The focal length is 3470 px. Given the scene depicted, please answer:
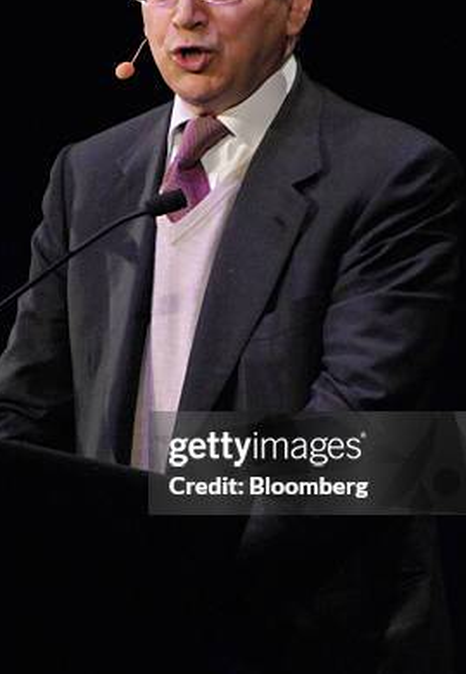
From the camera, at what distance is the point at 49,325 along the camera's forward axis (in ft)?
17.3

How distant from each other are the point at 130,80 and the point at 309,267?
2567 mm

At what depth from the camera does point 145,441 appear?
4.83m

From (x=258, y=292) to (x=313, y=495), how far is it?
616mm

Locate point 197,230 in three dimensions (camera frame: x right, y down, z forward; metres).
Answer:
(-0.05, -0.15, 5.05)

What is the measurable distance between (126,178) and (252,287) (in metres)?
0.59

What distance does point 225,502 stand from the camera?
13.4ft

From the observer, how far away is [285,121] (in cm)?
518

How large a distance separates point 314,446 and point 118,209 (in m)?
1.04

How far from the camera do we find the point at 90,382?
5028mm

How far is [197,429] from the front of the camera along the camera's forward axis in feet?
14.9

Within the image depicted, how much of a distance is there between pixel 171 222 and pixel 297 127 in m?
0.24

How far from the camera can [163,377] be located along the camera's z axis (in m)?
4.89

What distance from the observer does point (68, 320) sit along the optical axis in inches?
207

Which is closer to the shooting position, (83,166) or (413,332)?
(413,332)

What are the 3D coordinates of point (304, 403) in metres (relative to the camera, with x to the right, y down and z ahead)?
(0.10, 0.09, 4.67)

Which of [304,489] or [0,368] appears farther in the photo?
[0,368]

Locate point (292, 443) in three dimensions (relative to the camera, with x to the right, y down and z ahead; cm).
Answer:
(7, 13, 429)

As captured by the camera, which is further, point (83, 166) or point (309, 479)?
point (83, 166)

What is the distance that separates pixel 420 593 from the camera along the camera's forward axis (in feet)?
15.7

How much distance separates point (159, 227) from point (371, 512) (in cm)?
85
